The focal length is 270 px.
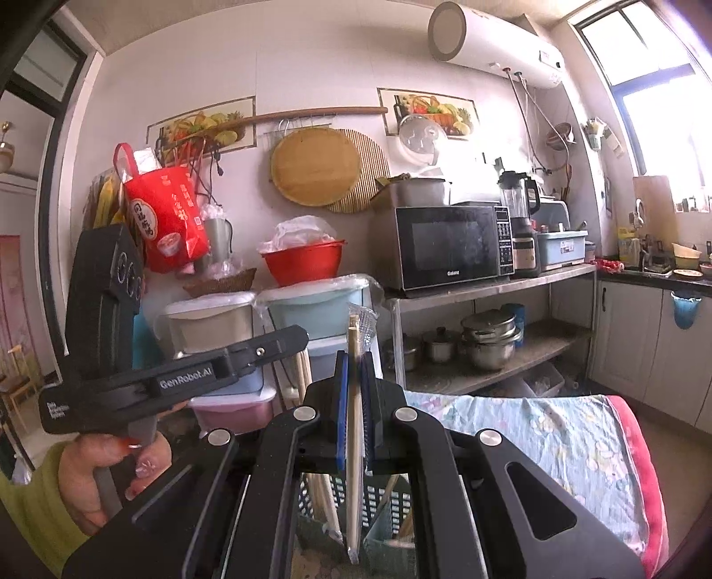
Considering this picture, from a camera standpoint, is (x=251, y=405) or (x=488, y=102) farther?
(x=488, y=102)

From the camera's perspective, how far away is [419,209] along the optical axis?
79.8cm

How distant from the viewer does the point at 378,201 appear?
3.203 feet

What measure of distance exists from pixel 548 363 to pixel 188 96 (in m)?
2.216

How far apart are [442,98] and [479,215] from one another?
81.7 centimetres

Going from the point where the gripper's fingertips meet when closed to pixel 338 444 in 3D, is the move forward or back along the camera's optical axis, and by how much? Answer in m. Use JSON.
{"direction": "back", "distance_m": 0.059}

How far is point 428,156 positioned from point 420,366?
934 mm

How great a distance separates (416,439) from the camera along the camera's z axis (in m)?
0.068

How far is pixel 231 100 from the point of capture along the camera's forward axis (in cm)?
94.6

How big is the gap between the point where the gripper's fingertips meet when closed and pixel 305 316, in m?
0.682

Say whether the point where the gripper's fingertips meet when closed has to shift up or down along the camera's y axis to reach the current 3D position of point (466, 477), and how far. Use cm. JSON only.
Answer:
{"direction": "down", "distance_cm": 1.8}

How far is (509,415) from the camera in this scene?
47.2cm

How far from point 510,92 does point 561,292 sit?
1.294 meters

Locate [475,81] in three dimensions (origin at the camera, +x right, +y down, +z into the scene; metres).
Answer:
(0.723, -1.254, 1.136)

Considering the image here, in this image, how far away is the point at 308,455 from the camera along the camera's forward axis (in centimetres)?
6.6

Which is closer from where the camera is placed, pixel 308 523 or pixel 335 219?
pixel 308 523

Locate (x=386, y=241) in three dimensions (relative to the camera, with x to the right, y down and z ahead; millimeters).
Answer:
(109, -171, 900)

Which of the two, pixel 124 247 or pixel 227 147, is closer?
pixel 124 247

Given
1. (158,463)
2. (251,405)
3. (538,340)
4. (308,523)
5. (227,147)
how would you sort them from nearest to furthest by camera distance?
(158,463)
(308,523)
(251,405)
(227,147)
(538,340)

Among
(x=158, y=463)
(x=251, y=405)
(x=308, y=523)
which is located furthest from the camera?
(x=251, y=405)

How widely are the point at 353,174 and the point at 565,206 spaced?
114.6 centimetres

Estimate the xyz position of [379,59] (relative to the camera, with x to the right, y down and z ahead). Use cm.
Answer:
(13.8, -122.8, 104.1)

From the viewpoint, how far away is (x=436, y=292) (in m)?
0.831

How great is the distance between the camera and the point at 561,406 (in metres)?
0.433

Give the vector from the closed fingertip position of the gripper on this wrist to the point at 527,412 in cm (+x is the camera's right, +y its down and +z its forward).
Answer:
(37.4, 22.1, 33.3)

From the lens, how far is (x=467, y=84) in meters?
1.134

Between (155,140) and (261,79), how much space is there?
591mm
